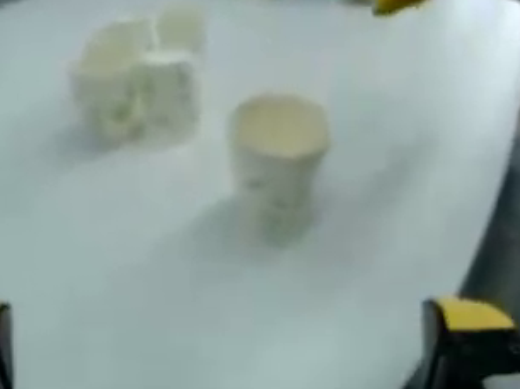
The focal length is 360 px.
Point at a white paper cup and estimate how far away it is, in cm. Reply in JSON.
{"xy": [278, 128], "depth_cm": 25.1}
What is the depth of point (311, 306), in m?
0.228
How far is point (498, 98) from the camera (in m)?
0.447
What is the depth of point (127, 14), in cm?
71.3
